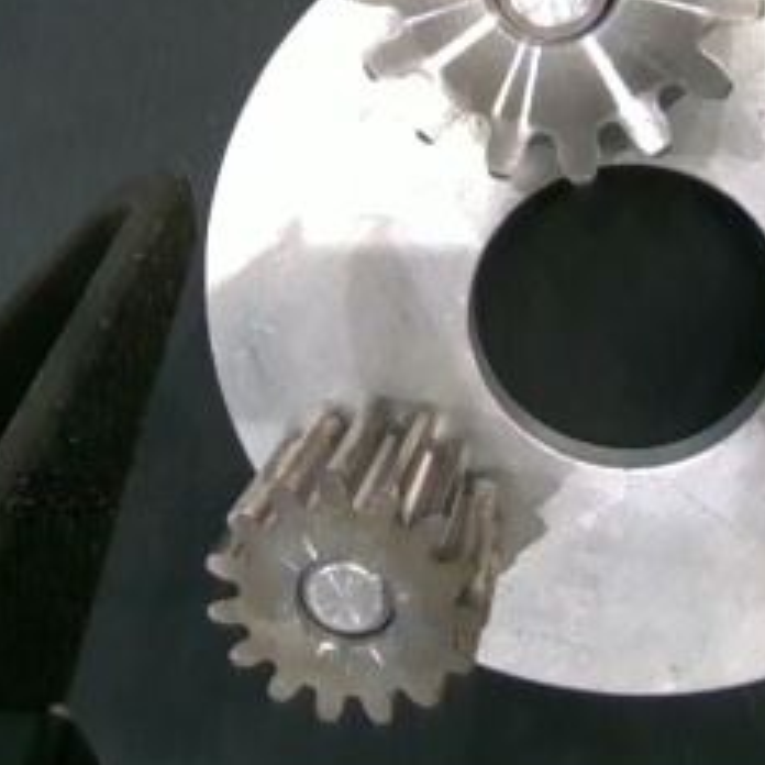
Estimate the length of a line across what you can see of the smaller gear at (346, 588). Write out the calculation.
Real size ~ 4.3 cm
Edge pixels: (273, 669), (471, 452)
Size in pixels = sqrt((471 - 273)**2 + (669 - 452)**2) = 294 px
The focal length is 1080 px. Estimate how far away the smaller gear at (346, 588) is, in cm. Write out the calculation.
Distance = focal length * real size / size in pixels = 1080 * 4.3 / 294 = 15.8 cm
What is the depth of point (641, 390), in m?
0.174
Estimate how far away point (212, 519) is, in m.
0.191
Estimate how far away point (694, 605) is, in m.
0.175
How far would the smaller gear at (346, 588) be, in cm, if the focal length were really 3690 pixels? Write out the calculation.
Distance = focal length * real size / size in pixels = 3690 * 4.3 / 294 = 54.0 cm
